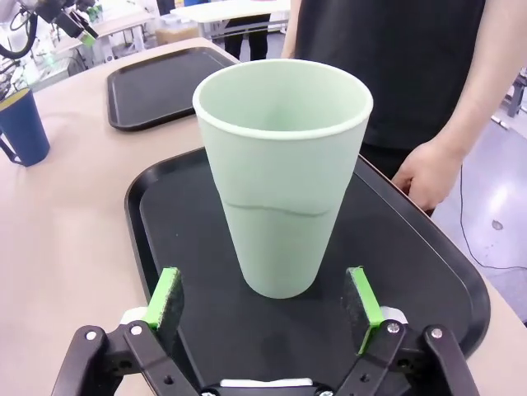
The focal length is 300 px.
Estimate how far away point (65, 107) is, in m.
0.53
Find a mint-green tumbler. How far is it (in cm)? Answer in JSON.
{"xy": [282, 169], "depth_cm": 12.3}
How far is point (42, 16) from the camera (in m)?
0.39
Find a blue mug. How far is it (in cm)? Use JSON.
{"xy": [22, 125], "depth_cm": 33.8}
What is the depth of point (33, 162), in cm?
38.9
